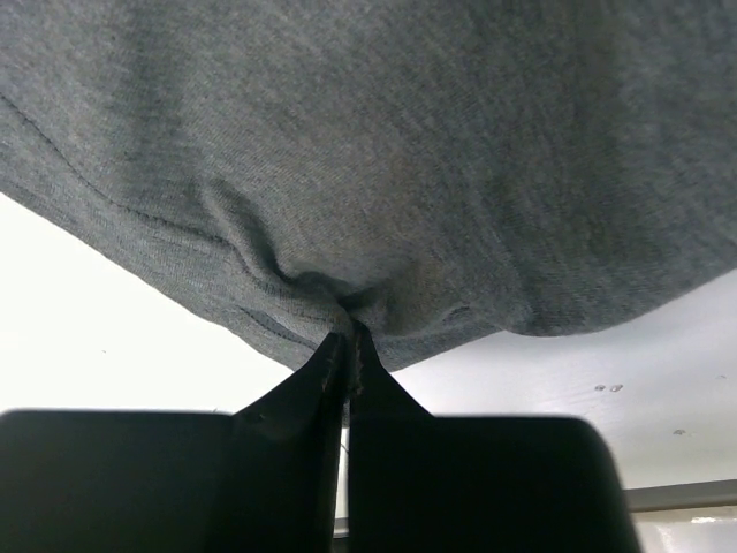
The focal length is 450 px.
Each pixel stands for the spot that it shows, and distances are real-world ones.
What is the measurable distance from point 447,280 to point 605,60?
6.2 centimetres

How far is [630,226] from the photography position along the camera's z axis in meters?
0.10

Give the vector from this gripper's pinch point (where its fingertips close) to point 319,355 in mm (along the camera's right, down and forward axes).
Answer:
(-6, 2, -37)

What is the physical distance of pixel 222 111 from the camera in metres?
0.10

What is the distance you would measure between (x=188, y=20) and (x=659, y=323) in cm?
14.3

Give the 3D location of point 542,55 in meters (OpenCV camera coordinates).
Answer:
(0.034, -0.044, 0.087)

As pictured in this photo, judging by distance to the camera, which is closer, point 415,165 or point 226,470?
point 226,470

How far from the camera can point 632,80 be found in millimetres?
86

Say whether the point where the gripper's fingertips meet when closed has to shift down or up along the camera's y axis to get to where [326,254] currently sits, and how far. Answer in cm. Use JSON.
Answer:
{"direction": "up", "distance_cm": 2.4}

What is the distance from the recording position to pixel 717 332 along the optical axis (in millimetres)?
129

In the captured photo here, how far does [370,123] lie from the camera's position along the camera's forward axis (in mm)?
102

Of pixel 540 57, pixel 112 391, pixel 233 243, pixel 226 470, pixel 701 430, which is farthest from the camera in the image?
pixel 112 391

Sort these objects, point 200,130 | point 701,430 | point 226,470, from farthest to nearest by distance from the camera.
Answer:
point 701,430 > point 200,130 > point 226,470

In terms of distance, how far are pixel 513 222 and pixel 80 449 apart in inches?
4.00

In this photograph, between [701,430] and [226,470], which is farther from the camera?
[701,430]

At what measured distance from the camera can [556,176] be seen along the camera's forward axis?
103 mm

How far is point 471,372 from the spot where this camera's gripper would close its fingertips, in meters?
0.05

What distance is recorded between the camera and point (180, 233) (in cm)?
13.1

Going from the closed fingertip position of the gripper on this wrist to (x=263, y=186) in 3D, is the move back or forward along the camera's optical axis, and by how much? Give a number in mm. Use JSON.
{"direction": "back", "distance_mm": 33}

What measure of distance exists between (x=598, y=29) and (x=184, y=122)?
0.299ft

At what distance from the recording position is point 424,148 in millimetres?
104

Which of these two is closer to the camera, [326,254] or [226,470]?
[226,470]

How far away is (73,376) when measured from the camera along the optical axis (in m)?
0.21

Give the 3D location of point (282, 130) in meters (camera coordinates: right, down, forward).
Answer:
(-0.020, -0.035, 0.106)

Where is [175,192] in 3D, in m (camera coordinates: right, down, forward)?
(-0.053, -0.024, 0.124)

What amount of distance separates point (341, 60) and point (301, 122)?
1.7 centimetres

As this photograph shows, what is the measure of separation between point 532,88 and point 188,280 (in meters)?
0.11
